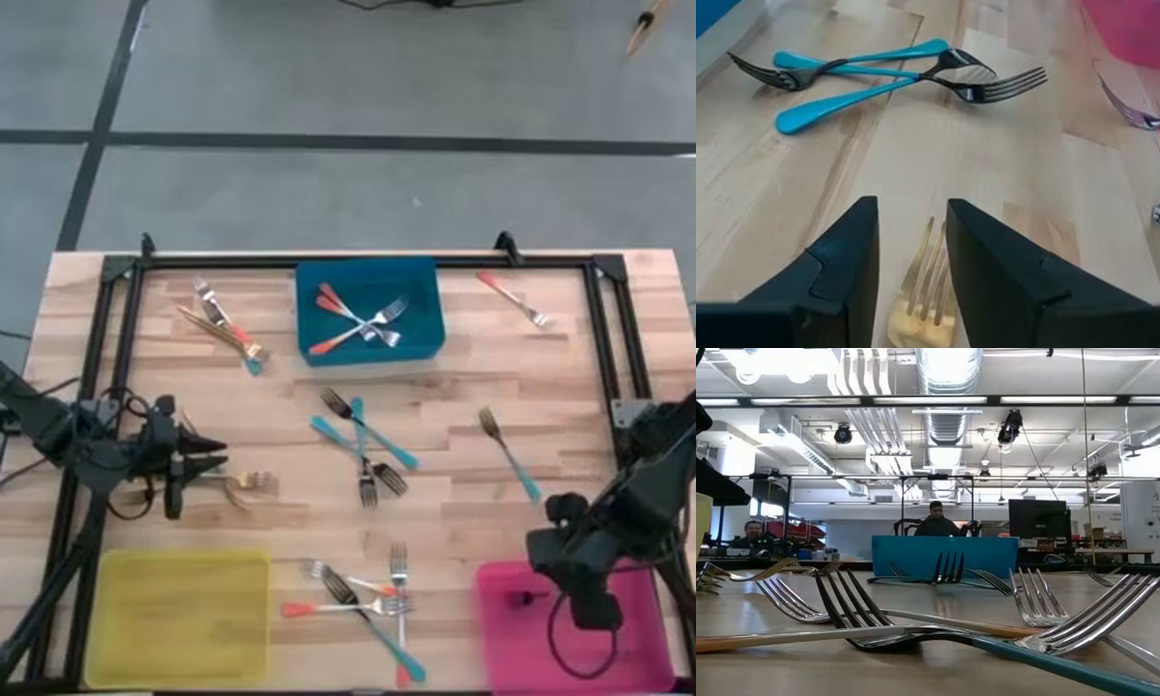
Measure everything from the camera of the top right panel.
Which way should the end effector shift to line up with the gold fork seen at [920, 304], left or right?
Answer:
right
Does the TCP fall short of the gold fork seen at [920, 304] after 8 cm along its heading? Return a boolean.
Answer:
false
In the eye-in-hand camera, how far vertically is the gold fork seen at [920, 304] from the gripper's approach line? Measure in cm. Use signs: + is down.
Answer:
+8.0
